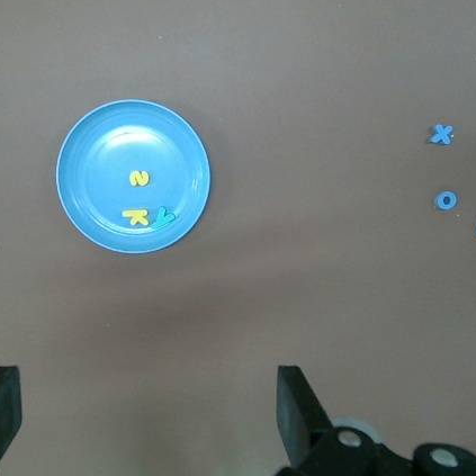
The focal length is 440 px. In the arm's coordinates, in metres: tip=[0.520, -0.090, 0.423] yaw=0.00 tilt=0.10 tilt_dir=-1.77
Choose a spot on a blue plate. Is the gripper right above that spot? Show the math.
Blue plate: at (133, 165)
Going straight down, the gripper lands at: (176, 200)
Error right in the picture ≈ -0.056 m
Error up in the picture ≈ 0.046 m
Picture right, in the arm's axes = (cos(yaw), sin(yaw)) = (cos(0.00), sin(0.00)) = (1.000, 0.000)
Picture up, in the arm's axes = (-sin(yaw), cos(yaw)) = (0.000, 1.000)
Move = error right · picture right + error up · picture up = -0.056 · (1.000, 0.000) + 0.046 · (0.000, 1.000) = (-0.056, 0.046) m
Goal = tip + move = (0.520, -0.090) + (-0.056, 0.046) = (0.464, -0.044) m
Length of the move = √((-0.056)² + 0.046²) = 0.072 m
Lined up (within 0.02 m)? 0.072 ≥ 0.02, so no
